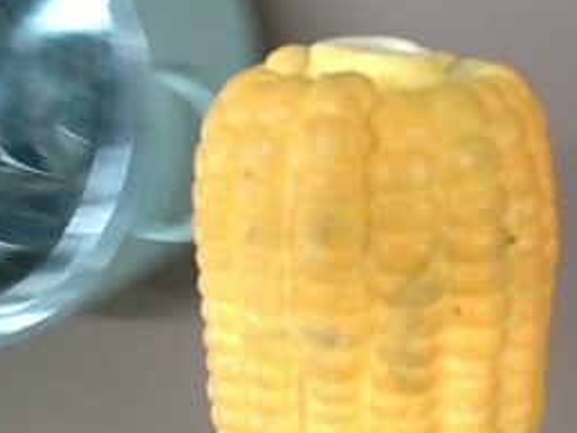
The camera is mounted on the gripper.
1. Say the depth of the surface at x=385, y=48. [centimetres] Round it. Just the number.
12
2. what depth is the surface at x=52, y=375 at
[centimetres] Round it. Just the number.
57
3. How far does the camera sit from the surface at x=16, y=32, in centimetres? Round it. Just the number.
45
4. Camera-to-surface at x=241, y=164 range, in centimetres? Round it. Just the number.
11
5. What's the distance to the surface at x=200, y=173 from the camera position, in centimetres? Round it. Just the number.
11
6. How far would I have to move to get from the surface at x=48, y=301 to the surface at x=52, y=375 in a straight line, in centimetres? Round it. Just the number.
18
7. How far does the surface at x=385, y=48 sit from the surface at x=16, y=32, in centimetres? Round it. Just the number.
37
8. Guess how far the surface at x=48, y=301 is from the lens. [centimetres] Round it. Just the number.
40
